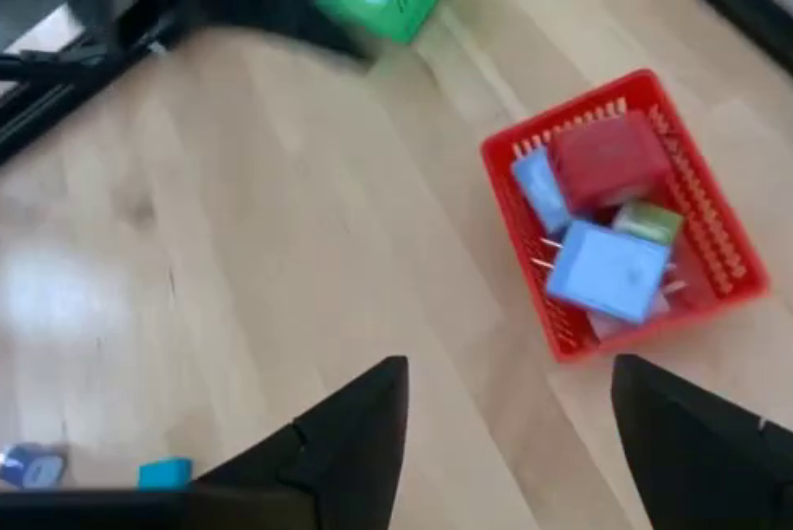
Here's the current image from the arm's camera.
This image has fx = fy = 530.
1. Quick one: depth of the red basket at (725, 277)? A rough figure will do. Reply in plain English.
The photo places the red basket at (725, 277) at a depth of 12 inches.
2. Quick one: depth of the red block at (610, 162)? A rough figure will do. Reply in plain English.
The photo places the red block at (610, 162) at a depth of 11 inches.
3. The red block at (610, 162) from the red basket at (725, 277), distance? A rough figure will do. Reply in plain English.
A straight line from the red block at (610, 162) to the red basket at (725, 277) would be 4 inches long.
4. Width of the red block at (610, 162) please. A rough figure will do. Reply in plain English.
The real width of the red block at (610, 162) is roughly 2 inches.
